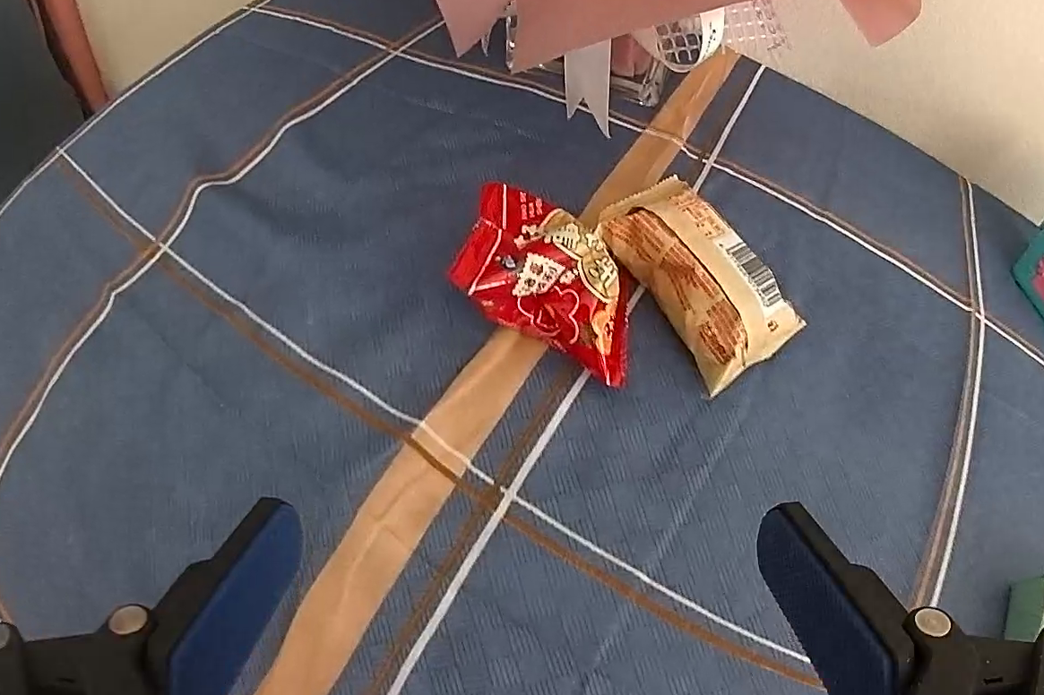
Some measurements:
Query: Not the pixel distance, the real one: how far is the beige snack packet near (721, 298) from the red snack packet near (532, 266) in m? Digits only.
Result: 0.08
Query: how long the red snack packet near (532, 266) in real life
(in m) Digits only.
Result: 0.07
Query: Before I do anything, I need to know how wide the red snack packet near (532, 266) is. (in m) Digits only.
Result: 0.05
